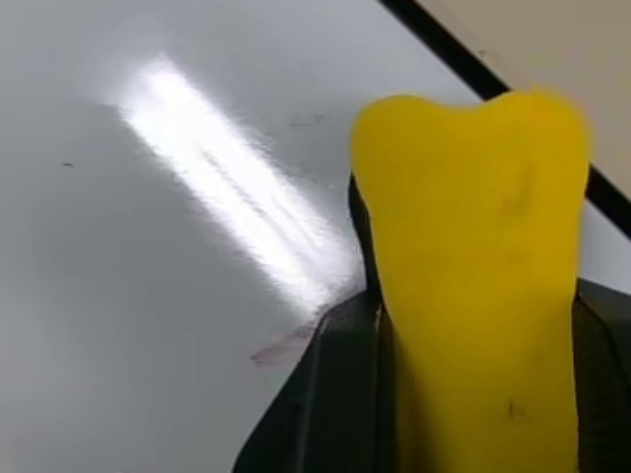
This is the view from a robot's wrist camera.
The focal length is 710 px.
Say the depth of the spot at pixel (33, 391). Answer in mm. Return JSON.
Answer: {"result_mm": 122}
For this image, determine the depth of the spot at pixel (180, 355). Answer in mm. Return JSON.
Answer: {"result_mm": 120}
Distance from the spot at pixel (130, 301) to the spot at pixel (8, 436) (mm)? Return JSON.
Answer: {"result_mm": 29}
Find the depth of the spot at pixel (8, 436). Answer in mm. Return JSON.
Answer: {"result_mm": 121}
